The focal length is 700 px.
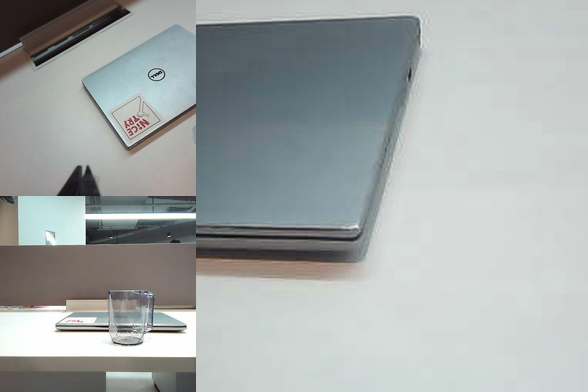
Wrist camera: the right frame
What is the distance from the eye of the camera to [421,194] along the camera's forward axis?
1.144ft

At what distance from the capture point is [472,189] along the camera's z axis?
1.138ft

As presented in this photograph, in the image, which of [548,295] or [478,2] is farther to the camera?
[478,2]

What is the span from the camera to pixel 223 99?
0.408 metres

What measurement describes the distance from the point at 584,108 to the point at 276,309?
0.695ft

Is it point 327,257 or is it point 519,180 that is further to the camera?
point 519,180

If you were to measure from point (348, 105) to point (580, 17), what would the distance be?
20.0cm

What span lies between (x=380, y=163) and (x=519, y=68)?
0.146 meters

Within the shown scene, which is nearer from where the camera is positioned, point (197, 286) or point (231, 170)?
point (197, 286)

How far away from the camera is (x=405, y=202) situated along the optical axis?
344mm

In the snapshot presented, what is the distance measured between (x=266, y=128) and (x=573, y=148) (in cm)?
16.2

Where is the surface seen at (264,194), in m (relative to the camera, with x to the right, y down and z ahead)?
(-0.060, -0.001, 0.328)

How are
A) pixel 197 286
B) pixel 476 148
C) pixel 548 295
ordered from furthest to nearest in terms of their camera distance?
pixel 476 148, pixel 197 286, pixel 548 295

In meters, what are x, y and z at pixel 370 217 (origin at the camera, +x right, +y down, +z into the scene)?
(-0.010, 0.010, 0.320)

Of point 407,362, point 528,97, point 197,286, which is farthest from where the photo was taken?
point 528,97

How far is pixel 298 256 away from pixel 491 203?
3.75 inches

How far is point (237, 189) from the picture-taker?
0.332 metres

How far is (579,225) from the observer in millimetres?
318

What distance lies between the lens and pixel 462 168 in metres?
0.362

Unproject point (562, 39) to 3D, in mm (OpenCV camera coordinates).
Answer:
(112, -104, 471)

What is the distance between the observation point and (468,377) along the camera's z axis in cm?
25.6

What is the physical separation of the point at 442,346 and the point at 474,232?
0.069 metres

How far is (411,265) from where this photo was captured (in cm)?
30.7
